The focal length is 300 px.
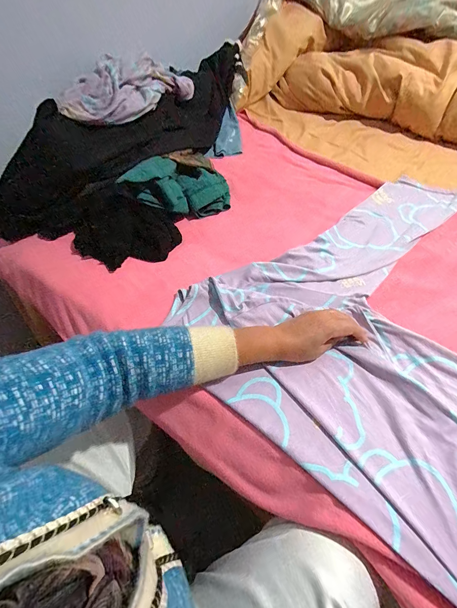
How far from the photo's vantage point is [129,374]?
36.2 centimetres

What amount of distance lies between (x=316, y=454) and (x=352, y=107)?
864 millimetres

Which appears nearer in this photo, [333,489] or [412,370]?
[333,489]

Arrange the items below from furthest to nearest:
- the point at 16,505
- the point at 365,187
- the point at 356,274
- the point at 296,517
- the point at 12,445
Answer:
the point at 365,187
the point at 356,274
the point at 296,517
the point at 12,445
the point at 16,505

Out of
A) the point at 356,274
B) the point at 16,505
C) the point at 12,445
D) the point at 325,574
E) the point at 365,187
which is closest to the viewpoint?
the point at 16,505

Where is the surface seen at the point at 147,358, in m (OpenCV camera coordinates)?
(-0.100, 0.068, 0.370)

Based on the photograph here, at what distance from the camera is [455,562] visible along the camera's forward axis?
317 millimetres

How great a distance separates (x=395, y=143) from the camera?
793 millimetres

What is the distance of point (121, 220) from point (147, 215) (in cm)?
5.3

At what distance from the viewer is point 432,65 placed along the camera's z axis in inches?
28.76

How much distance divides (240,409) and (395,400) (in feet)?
0.71

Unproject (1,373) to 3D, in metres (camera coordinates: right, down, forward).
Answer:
(-0.203, 0.062, 0.266)

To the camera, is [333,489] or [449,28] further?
[449,28]

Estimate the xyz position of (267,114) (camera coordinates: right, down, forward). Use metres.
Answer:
(0.111, -0.536, 0.841)

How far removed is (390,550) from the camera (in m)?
0.33

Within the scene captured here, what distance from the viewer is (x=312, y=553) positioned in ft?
1.13

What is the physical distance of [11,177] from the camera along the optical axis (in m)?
0.57

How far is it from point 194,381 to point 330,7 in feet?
3.57

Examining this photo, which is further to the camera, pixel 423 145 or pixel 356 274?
pixel 423 145

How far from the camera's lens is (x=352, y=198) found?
677mm

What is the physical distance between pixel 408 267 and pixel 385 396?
261 mm

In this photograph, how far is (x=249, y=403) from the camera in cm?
42.0

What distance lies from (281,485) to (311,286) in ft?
1.04
